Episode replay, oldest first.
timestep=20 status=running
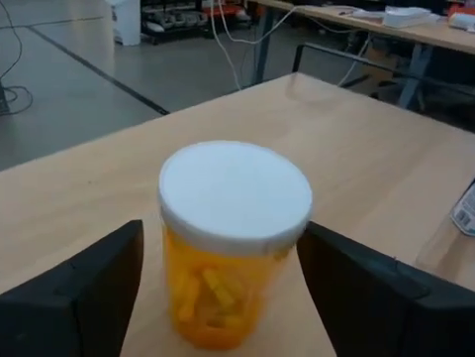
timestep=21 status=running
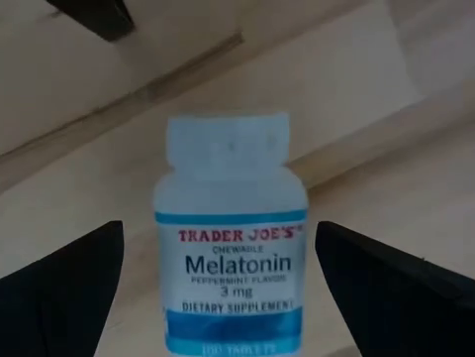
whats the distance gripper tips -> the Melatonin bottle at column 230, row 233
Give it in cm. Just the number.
1.7

